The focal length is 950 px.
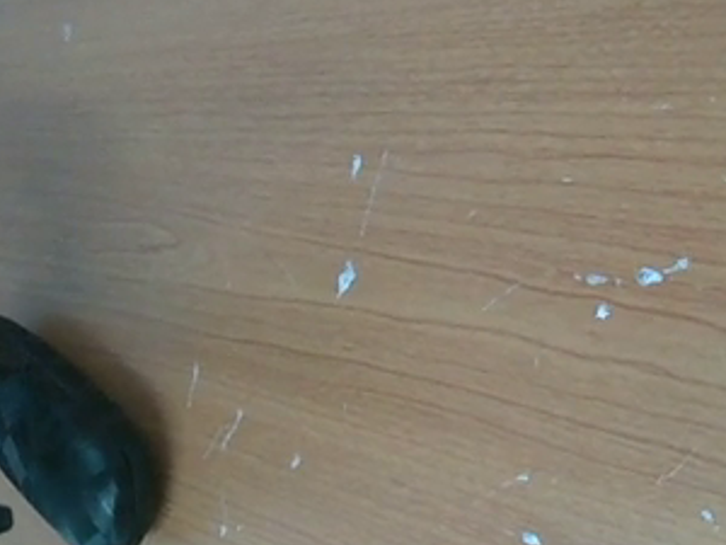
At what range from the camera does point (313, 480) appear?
0.338 meters

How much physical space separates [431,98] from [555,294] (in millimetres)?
77

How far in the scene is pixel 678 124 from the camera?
244 millimetres

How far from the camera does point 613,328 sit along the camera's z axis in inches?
10.06

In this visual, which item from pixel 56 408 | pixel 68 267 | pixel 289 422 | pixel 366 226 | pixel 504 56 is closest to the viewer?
pixel 504 56

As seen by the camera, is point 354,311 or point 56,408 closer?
point 354,311

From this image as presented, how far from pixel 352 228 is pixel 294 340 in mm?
49

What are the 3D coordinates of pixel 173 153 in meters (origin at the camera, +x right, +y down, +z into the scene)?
(-0.078, -0.048, 0.400)

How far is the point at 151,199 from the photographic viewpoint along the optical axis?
411mm

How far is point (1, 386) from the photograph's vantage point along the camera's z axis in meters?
0.429

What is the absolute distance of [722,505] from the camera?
0.760 ft

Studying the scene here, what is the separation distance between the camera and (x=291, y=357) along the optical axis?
0.347 m

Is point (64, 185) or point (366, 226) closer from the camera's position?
point (366, 226)

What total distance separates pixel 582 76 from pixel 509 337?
3.05 inches

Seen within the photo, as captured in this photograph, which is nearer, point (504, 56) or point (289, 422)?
point (504, 56)

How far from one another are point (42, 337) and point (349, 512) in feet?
0.716

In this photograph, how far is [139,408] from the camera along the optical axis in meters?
0.416

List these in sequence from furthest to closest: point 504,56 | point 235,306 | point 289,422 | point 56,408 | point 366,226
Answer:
1. point 56,408
2. point 235,306
3. point 289,422
4. point 366,226
5. point 504,56

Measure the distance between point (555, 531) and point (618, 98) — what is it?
4.84 inches

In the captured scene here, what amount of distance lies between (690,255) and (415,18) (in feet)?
0.402

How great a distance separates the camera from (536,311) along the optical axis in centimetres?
27.3

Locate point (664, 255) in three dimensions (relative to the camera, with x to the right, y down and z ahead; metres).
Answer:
(0.079, -0.004, 0.245)

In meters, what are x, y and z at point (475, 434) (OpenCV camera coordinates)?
(0.035, 0.050, 0.288)
